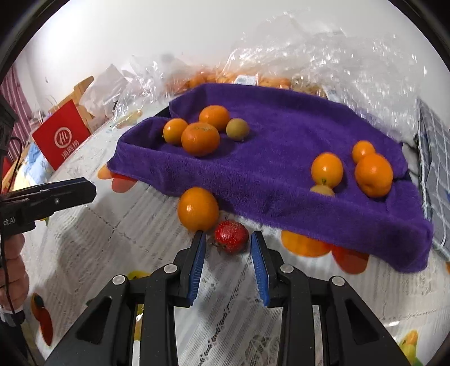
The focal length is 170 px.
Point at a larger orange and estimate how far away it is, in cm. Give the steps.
Position in the image: (197, 210)
Edges: (177, 209), (218, 209)
Apparent span = 218 − 177 = 41 px
Physical span ≈ 3.1 cm
Depth = focal length × physical span ÷ apparent span = 170 × 3.1 ÷ 41 = 12.9 cm
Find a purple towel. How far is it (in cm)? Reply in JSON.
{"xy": [260, 178], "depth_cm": 11.7}
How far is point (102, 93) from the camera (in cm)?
39.6
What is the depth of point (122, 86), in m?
0.416
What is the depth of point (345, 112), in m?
0.200
